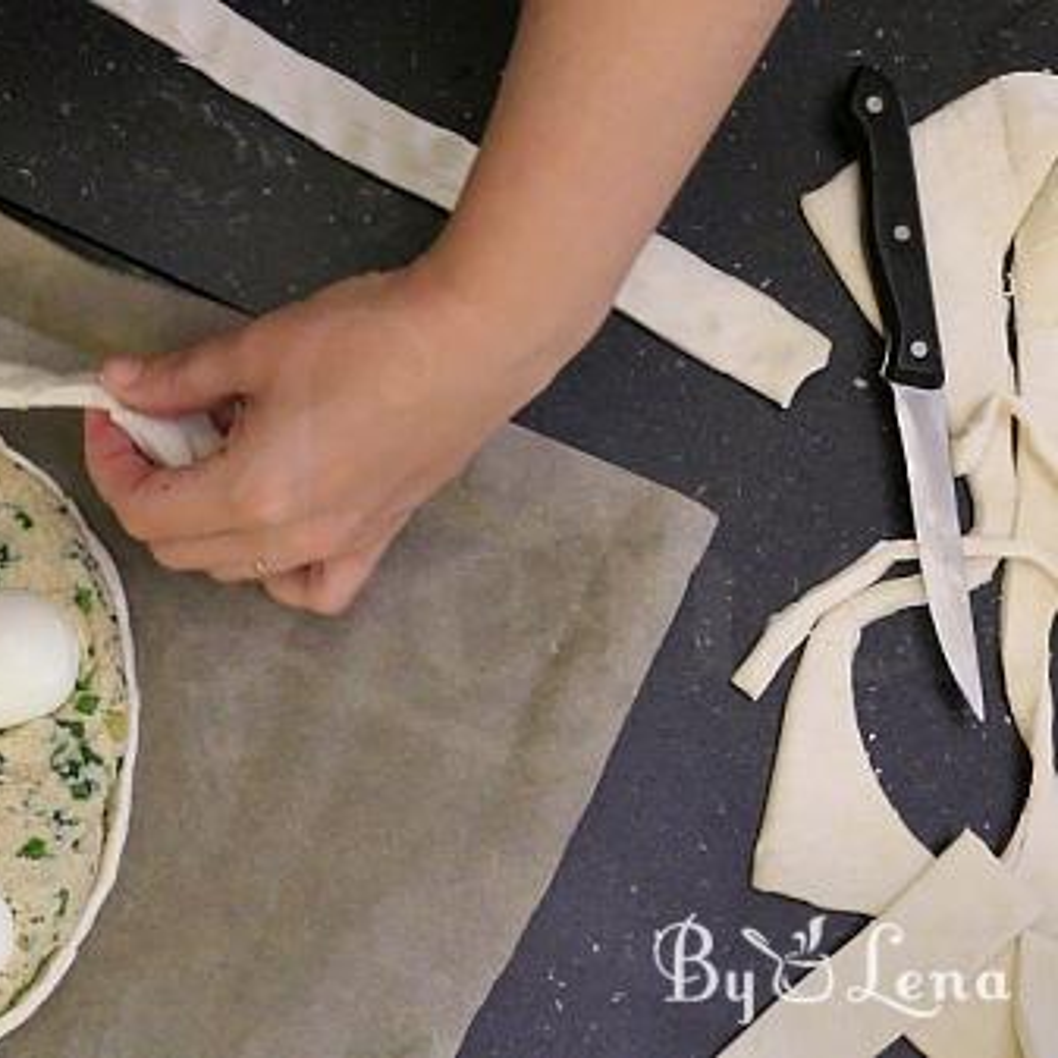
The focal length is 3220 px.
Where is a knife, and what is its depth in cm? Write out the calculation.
Pixel: (918, 362)
Edge pixels: (868, 67), (981, 720)
Apparent size = √((981 - 868)² + (720 - 67)²) = 663 px
Actual size ≈ 21.1 cm
Distance from the camera = focal length · actual size / apparent size = 3220 · 21.1 / 663 = 102.5 cm
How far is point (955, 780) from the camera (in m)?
1.017
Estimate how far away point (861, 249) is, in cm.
103.7
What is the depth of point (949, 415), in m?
1.029
